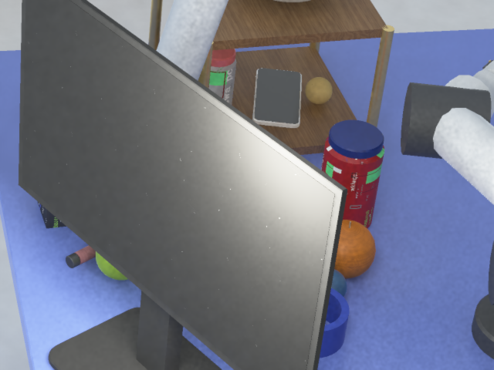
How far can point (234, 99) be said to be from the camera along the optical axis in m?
2.645

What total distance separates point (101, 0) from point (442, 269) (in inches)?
87.78

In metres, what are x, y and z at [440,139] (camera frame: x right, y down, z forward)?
(0.260, -0.061, 2.260)

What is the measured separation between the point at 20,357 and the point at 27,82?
1.318 metres

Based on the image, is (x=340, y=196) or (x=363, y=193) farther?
(x=363, y=193)

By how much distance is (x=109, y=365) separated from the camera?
214.7 cm

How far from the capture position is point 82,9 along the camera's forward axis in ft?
6.397

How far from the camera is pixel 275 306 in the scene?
6.116 ft

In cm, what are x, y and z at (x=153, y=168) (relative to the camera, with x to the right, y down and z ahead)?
(-10.9, -1.9, 195.4)

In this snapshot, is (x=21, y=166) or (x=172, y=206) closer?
(x=172, y=206)

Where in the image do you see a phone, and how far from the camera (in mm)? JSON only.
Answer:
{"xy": [277, 98], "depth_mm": 2645}

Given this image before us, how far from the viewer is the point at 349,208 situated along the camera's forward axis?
2.386 m

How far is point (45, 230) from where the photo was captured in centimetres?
236.5

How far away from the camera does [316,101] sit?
2638mm

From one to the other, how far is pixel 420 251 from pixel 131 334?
0.462m

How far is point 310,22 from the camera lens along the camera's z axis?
2.460 m

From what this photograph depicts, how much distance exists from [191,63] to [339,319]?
1.330 feet

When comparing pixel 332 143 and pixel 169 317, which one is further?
pixel 332 143
